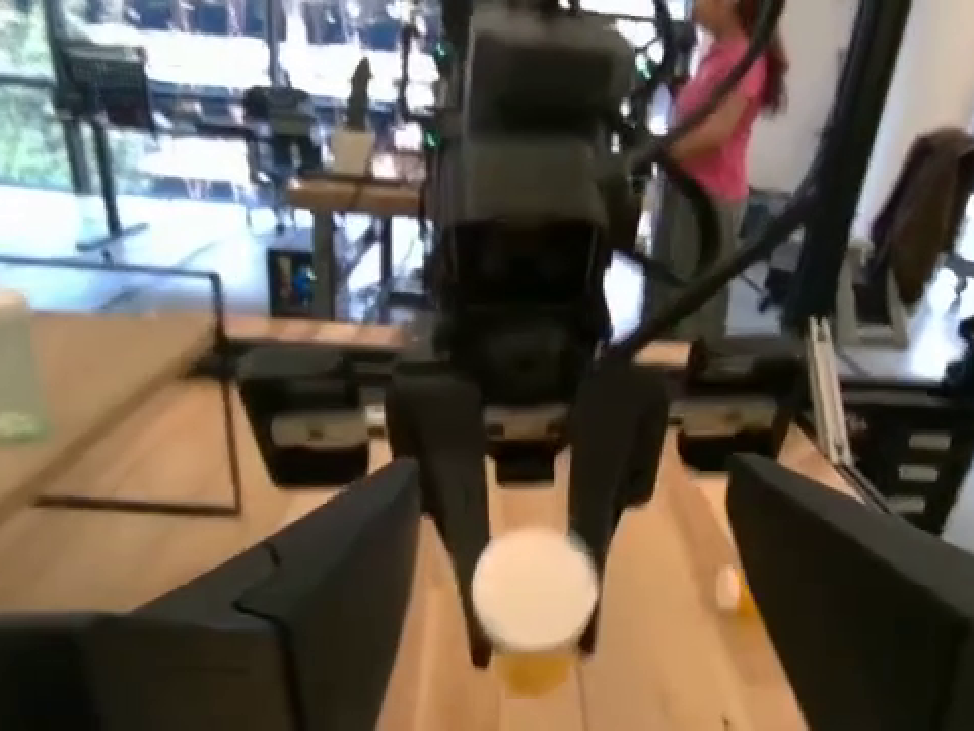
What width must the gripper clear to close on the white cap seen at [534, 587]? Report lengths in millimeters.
Edge to edge, the white cap seen at [534, 587] spans 27 millimeters.
